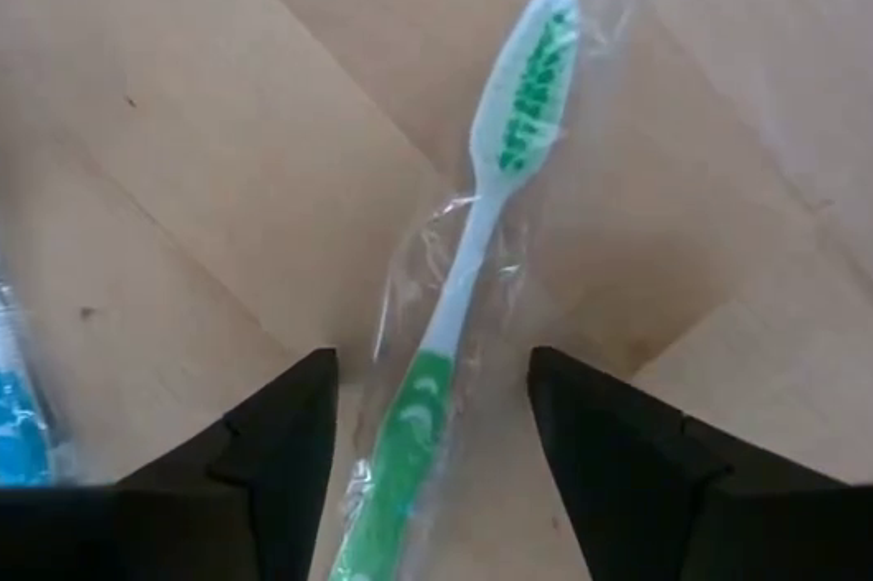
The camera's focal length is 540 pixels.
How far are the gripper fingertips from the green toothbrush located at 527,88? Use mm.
It measures 56 mm.
